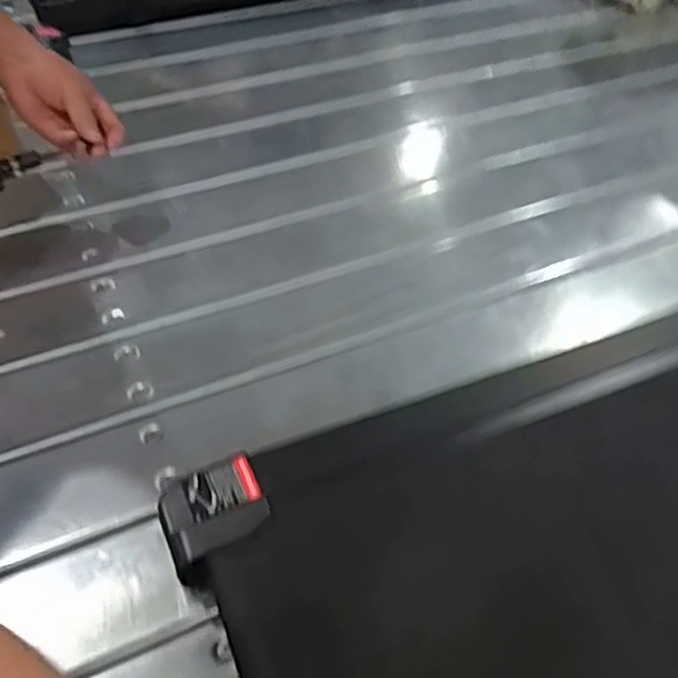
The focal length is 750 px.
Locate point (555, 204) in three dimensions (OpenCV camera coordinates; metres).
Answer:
(0.277, -0.172, 0.936)

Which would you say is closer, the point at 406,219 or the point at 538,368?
the point at 538,368

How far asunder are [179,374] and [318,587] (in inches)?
10.98

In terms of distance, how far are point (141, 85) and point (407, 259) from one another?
0.561 meters

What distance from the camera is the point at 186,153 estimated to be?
990mm

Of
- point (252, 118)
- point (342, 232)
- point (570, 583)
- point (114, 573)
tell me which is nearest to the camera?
point (570, 583)

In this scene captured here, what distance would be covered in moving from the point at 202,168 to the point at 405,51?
455 mm

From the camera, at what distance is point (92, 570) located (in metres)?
0.599

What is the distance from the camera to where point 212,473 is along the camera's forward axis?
0.564m

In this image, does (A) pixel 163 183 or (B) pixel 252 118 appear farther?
(B) pixel 252 118

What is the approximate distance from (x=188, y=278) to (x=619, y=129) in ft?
2.220

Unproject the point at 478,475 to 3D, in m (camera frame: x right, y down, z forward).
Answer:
(0.106, 0.103, 0.561)

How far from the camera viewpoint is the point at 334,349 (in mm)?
749

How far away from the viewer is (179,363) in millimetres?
725

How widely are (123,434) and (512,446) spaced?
34.3 cm

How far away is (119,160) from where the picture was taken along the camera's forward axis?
966 mm

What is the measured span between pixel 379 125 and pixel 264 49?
0.259 meters

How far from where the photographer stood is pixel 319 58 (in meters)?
1.173

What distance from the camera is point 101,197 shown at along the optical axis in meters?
0.908

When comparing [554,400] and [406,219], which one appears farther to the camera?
[406,219]

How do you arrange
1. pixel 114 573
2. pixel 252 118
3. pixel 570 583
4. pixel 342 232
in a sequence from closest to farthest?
1. pixel 570 583
2. pixel 114 573
3. pixel 342 232
4. pixel 252 118

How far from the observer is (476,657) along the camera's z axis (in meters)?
0.518

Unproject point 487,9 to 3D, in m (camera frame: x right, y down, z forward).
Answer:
(0.266, -0.587, 1.308)
